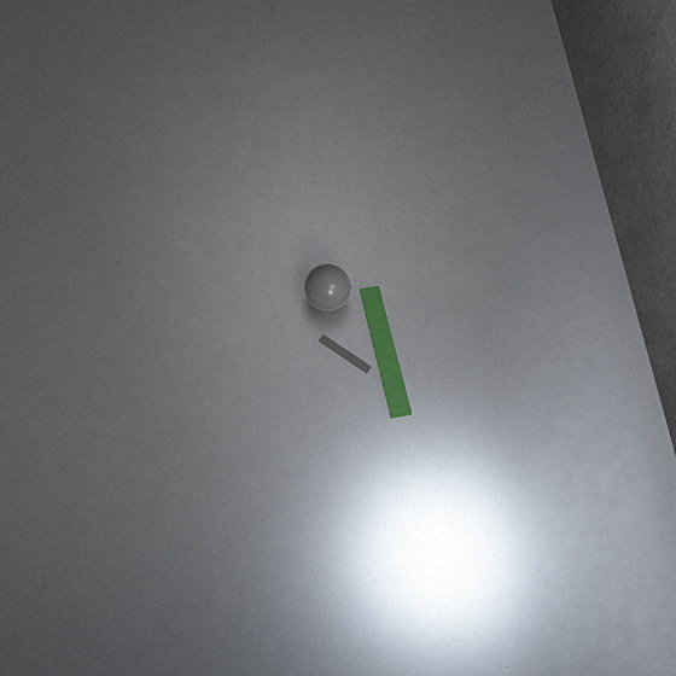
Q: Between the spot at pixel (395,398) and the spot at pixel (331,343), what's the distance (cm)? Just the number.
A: 10.2
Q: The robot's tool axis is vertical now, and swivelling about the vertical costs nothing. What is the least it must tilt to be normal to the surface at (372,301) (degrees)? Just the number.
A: 0
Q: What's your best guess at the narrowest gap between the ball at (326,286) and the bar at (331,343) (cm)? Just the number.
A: 2.9
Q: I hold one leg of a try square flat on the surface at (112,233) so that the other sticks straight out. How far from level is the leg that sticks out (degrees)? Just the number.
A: 90
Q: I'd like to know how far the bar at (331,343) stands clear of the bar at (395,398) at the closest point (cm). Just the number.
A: 0.8
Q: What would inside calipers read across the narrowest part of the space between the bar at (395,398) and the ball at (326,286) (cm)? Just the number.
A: 2.1
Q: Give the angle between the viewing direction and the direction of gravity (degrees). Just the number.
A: 23
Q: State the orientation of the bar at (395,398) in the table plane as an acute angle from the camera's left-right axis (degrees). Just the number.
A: 78
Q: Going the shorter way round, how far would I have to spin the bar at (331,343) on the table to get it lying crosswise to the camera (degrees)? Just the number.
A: 35
